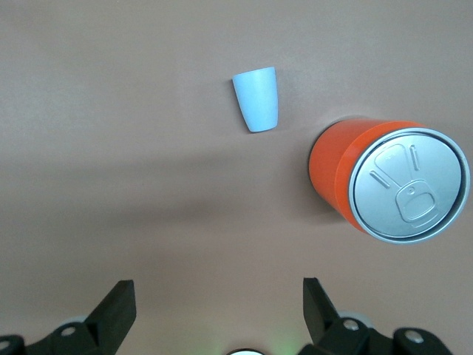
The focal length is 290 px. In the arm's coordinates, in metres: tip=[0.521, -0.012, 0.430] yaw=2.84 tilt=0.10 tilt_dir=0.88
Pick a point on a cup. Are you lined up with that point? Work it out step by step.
Cup: pixel (255, 85)
Going straight down, the gripper lands at: (238, 163)
Offset right in the picture ≈ 0.031 m
Offset up in the picture ≈ 0.148 m
Picture right, in the arm's axes = (cos(yaw), sin(yaw)) = (cos(2.84), sin(2.84)) = (-0.955, 0.297)
Picture up, in the arm's axes = (-sin(yaw), cos(yaw)) = (-0.297, -0.955)
Move = offset right × picture right + offset up × picture up = 0.031 × (-0.955, 0.297) + 0.148 × (-0.297, -0.955) = (-0.074, -0.132) m
Goal = tip + move = (0.521, -0.012) + (-0.074, -0.132) = (0.447, -0.144) m
Length of the move = √((-0.074)² + (-0.132)²) = 0.151 m
Lined up (within 0.02 m)? 0.151 ≥ 0.02, so no
